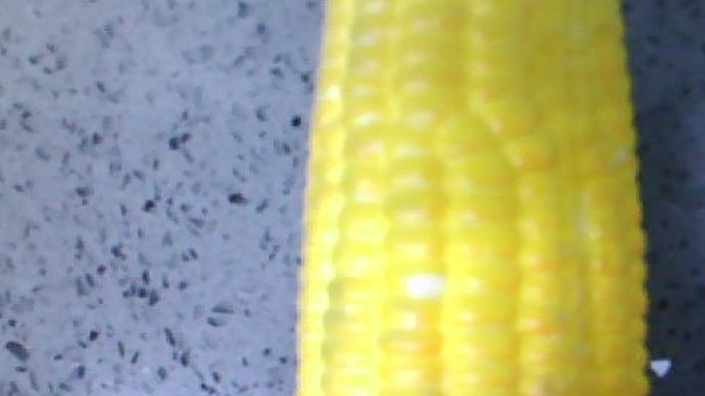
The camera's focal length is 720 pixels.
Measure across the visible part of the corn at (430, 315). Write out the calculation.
Actual span ~ 4.2 cm
Edge pixels: (301, 315), (644, 315)
Span in pixels = 644 - 301 = 343 px
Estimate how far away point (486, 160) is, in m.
0.080
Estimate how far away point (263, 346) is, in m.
0.135
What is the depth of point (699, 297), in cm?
12.9
